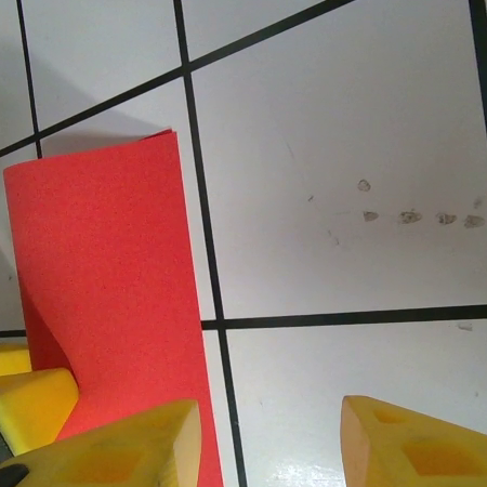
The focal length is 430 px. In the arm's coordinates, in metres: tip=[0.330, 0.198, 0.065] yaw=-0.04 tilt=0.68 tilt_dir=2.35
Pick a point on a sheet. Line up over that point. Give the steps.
Sheet: at (103, 280)
Where the gripper would land: (353, 363)
Gap right in the image ~ -0.115 m
Gap up in the image ~ 0.026 m
Image right, in the arm's axes = (cos(yaw), sin(yaw)) = (cos(-0.04), sin(-0.04)) = (0.999, -0.040)
Image up, in the arm's axes = (-sin(yaw), cos(yaw)) = (0.040, 0.999)
Move = gap right * image right + gap up * image up = -0.115 * (0.999, -0.040) + 0.026 * (0.040, 0.999) = (-0.114, 0.031) m
Target = tip + move = (0.330, 0.198) + (-0.114, 0.031) = (0.216, 0.229) m
Distance to move = sqrt((-0.114)**2 + 0.031**2) = 0.118 m
Lined up before moving (within 0.02 m)? 0.118 >= 0.02, so no
